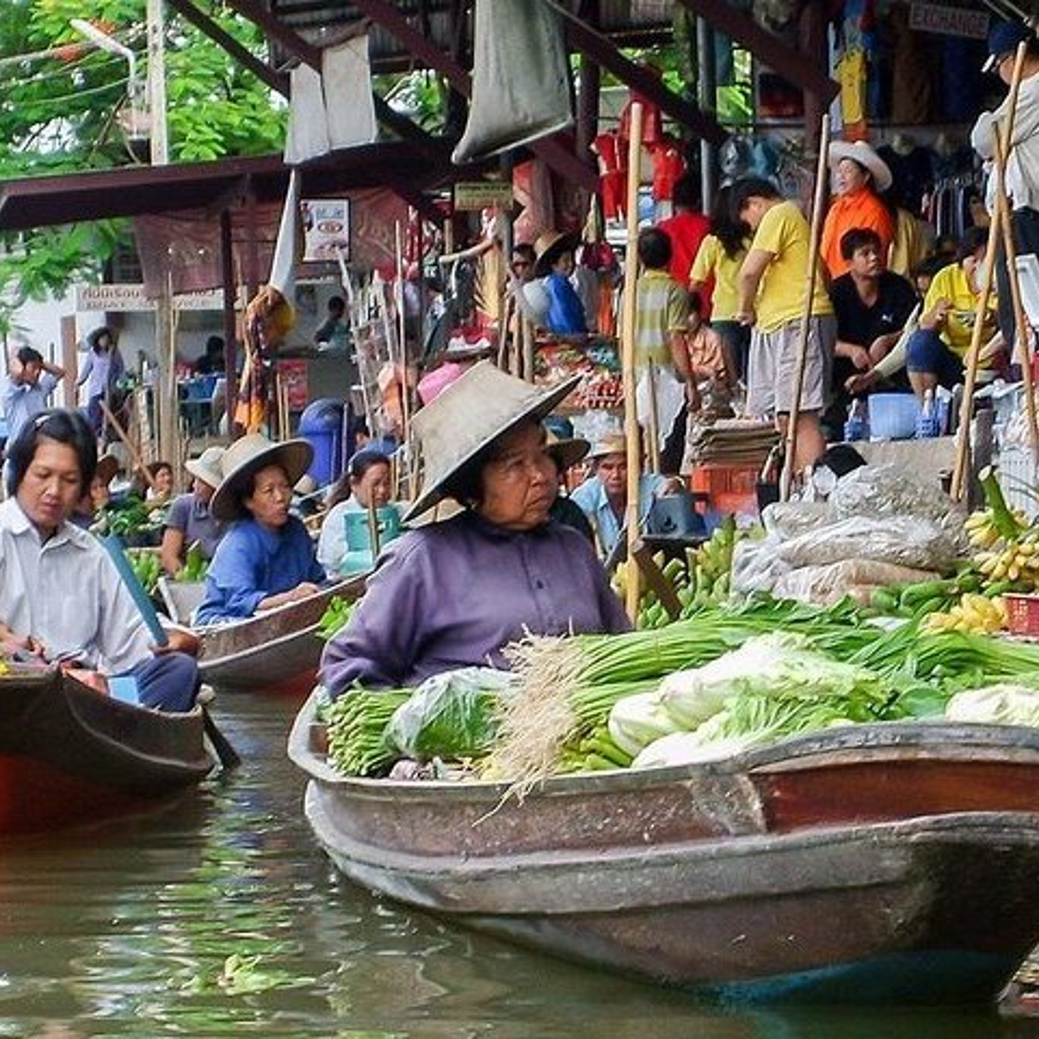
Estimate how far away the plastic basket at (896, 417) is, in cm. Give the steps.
Opposite edges: (867, 412), (919, 412)
Real size ≈ 22.8 cm
Apparent size = 919 − 867 = 52 px
Focal length ≈ 2890 px
Distance from the camera = focal length × real size / apparent size = 2890 × 22.8 / 52 = 1267.2 cm
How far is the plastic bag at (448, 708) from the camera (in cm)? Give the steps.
Opposite edges: (385, 729), (496, 729)
Real size ≈ 25.8 cm
Apparent size = 496 − 385 = 111 px
Distance from the camera = focal length × real size / apparent size = 2890 × 25.8 / 111 = 671.7 cm
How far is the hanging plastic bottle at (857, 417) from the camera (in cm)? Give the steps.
Opposite edges: (855, 398), (855, 441)
Real size ≈ 19.4 cm
Apparent size = 441 − 398 = 43 px
Distance from the camera = focal length × real size / apparent size = 2890 × 19.4 / 43 = 1303.9 cm
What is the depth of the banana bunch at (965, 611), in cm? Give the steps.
Opposite edges: (924, 618), (1008, 624)
Real size ≈ 24.4 cm
Apparent size = √((1008 − 924)² + (624 − 618)²) = 84 px
Distance from the camera = focal length × real size / apparent size = 2890 × 24.4 / 84 = 839.5 cm
